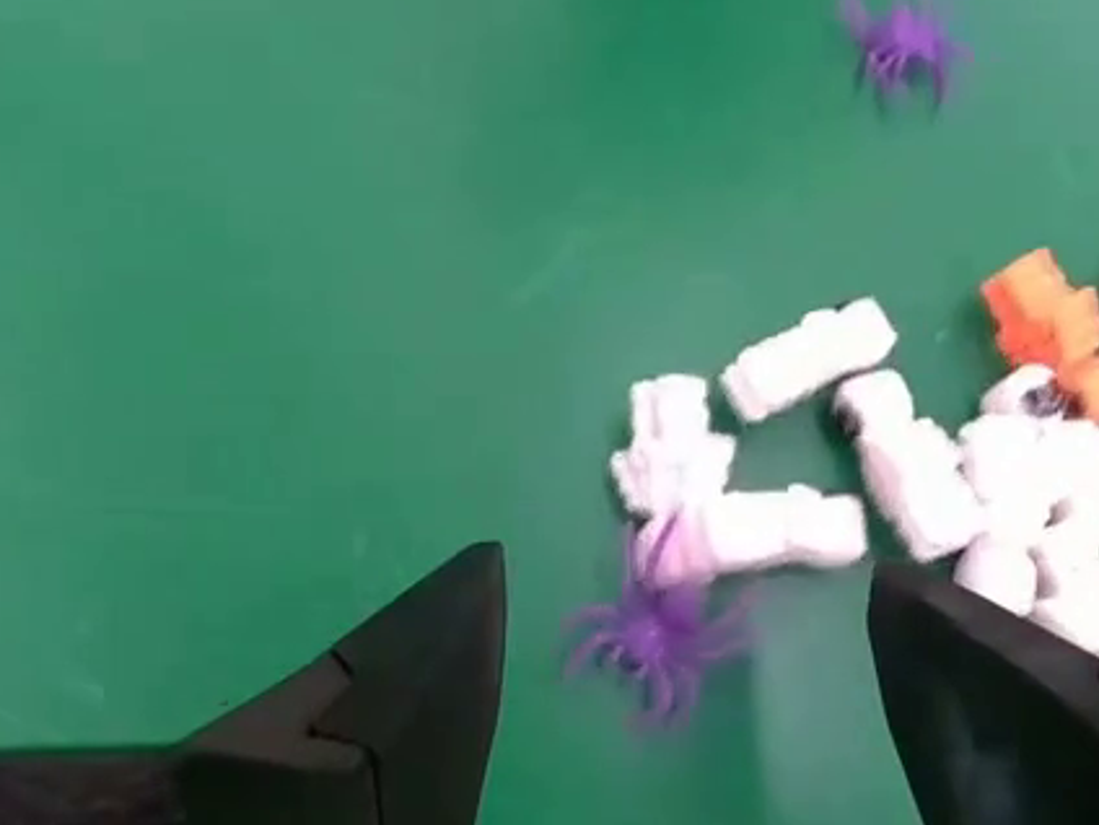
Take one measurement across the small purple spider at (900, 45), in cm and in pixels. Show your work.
Real size ≈ 2.7 cm
Edge pixels: (856, 42), (962, 50)
Apparent size = sqrt((962 - 856)^2 + (50 - 42)^2) = 106 px
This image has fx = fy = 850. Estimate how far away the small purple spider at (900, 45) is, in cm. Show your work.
Depth = focal length * real size / apparent size = 850 * 2.7 / 106 = 21.7 cm
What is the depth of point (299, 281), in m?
0.164
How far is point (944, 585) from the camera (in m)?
0.091
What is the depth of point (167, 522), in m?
0.146
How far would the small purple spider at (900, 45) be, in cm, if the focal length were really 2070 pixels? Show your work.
Depth = focal length * real size / apparent size = 2070 * 2.7 / 106 = 52.7 cm
